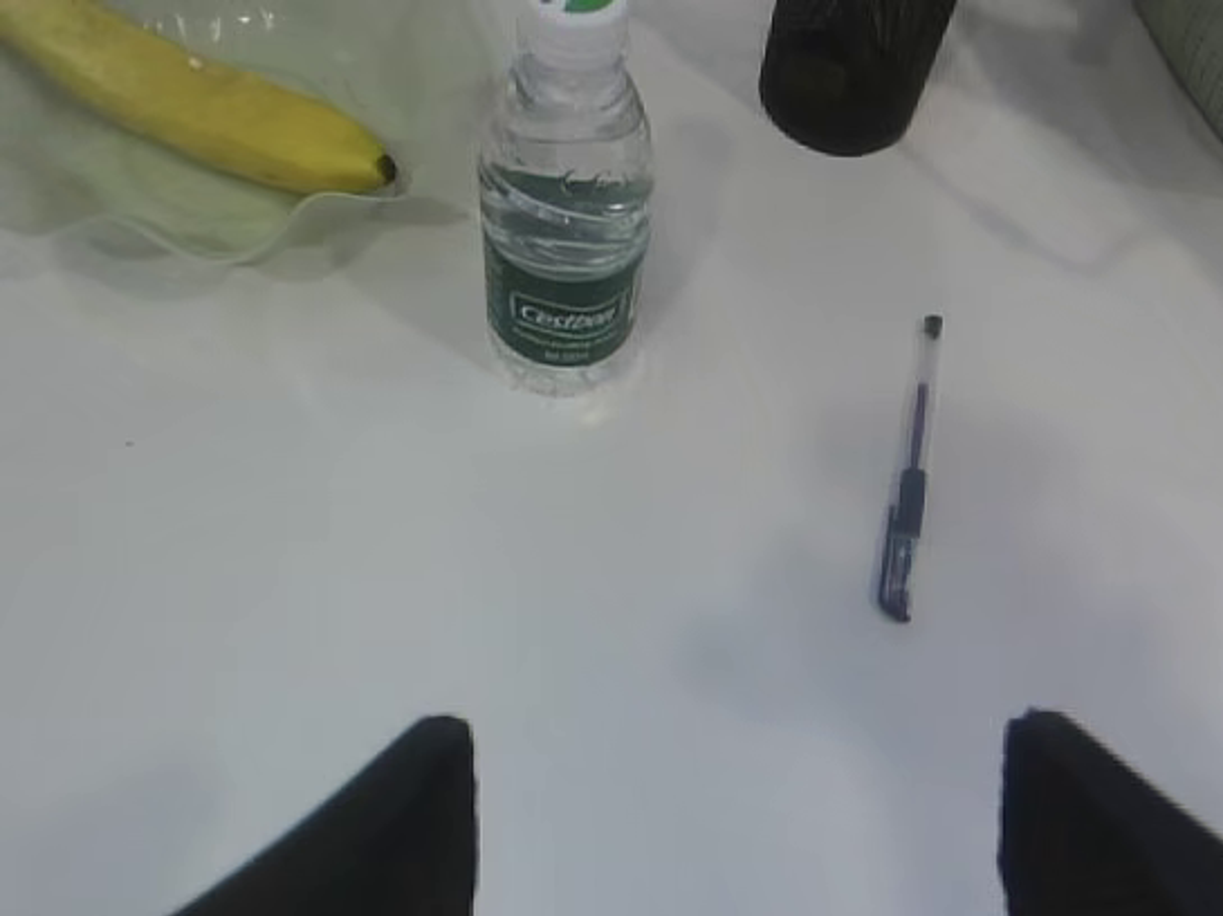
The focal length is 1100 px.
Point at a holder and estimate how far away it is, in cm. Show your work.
Position in the image: (856, 55)
Edges: (759, 78), (927, 78)
Size in pixels = 927 - 759 = 168 px
Actual size ≈ 8.1 cm
Depth = focal length · actual size / size in pixels = 1100 · 8.1 / 168 = 53.0 cm
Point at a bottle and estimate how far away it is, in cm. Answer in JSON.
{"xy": [562, 225], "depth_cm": 36.7}
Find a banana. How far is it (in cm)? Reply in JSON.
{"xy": [194, 99], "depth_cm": 45.0}
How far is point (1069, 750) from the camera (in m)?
0.106
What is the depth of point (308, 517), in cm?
41.2
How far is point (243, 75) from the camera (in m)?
0.455
